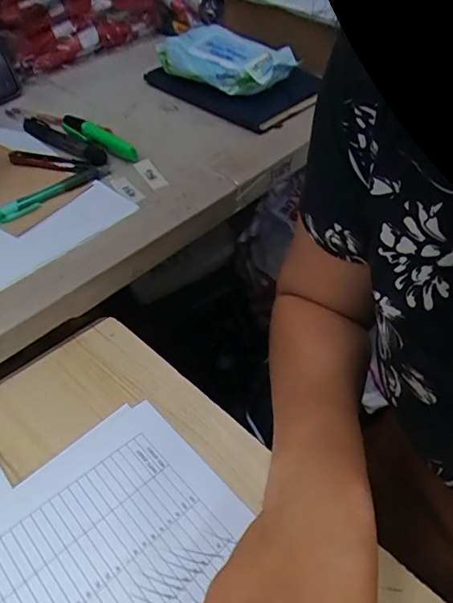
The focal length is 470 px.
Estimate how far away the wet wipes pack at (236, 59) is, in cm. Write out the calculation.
Edge pixels: (160, 42), (284, 79)
Real span across the view ≈ 16.7 cm
Span in pixels = √((284 - 160)² + (79 - 42)²) = 129 px
Distance = focal length × real span / span in pixels = 470 × 16.7 / 129 = 60.8 cm
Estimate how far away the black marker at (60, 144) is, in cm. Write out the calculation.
Edge pixels: (23, 124), (107, 161)
Real span across the view ≈ 10.8 cm
Span in pixels = √((107 - 23)² + (161 - 124)²) = 92 px
Distance = focal length × real span / span in pixels = 470 × 10.8 / 92 = 55.2 cm
